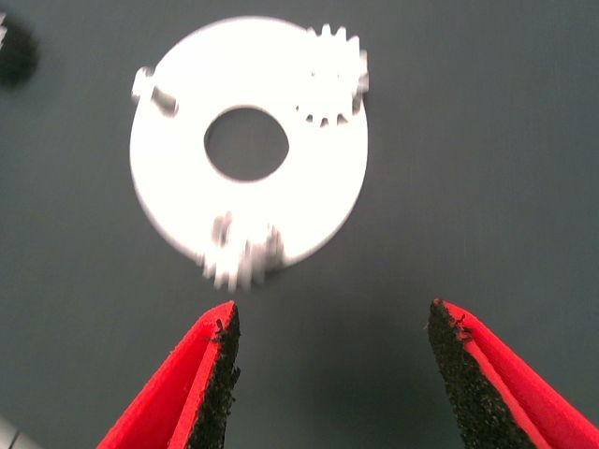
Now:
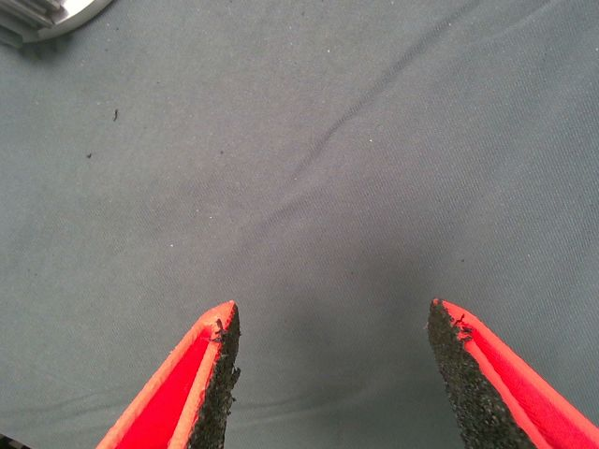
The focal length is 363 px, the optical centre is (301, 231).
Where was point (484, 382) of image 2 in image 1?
on the gripper
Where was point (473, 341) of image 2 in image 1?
on the gripper
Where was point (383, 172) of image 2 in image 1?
hidden
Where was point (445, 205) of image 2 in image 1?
hidden
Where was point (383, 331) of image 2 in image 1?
out of view
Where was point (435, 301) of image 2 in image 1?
on the gripper
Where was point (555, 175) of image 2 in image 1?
out of view
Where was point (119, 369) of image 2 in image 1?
out of view
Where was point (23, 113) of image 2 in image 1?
hidden
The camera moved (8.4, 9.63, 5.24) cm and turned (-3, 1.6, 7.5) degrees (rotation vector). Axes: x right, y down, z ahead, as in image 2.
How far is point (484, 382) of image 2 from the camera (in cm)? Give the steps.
Same point in image 1: it moves with the camera, so can't triangulate
Depth ≈ 6.8 cm
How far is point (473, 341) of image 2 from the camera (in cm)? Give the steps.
Same point in image 1: it moves with the camera, so can't triangulate
Depth ≈ 7.5 cm
